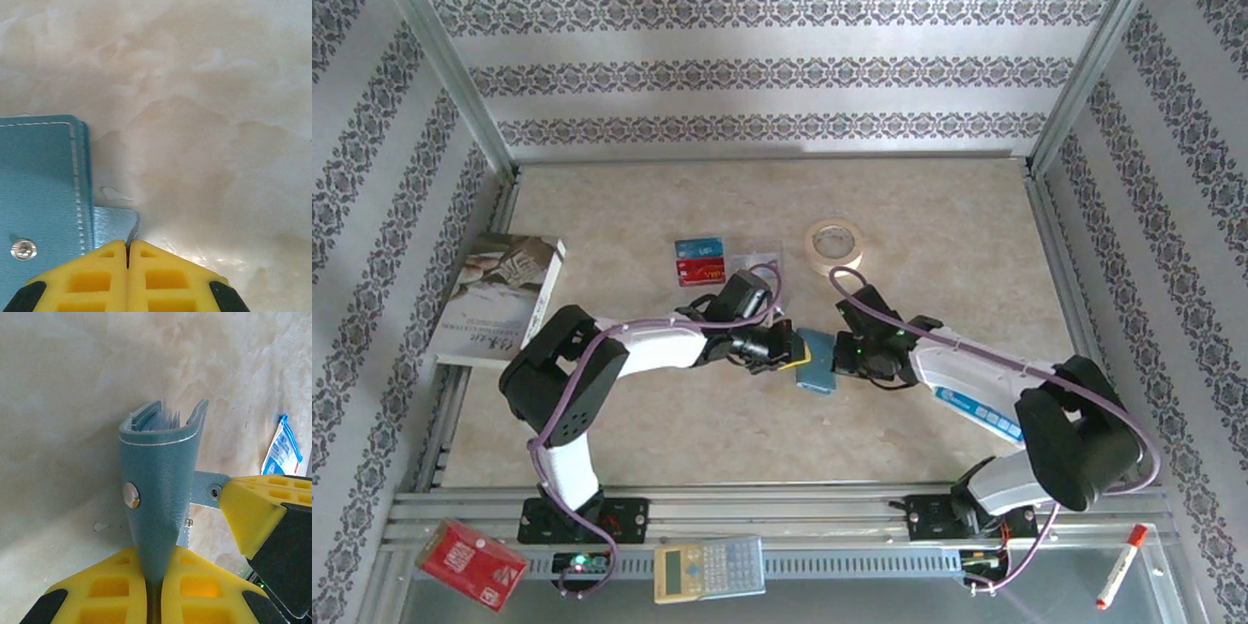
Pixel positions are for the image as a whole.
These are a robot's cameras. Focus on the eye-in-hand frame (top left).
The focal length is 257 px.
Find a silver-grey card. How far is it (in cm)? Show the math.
Location: (114, 222)
Opposite edges: (94, 227), (138, 227)
Size in pixels = 138 - 94 = 44 px
True size ≈ 2.2 cm
Distance = focal length * true size / size in pixels = 257 * 2.2 / 44 = 12.9 cm
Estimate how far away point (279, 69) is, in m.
0.10
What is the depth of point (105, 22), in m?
0.12
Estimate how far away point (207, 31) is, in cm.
10.5
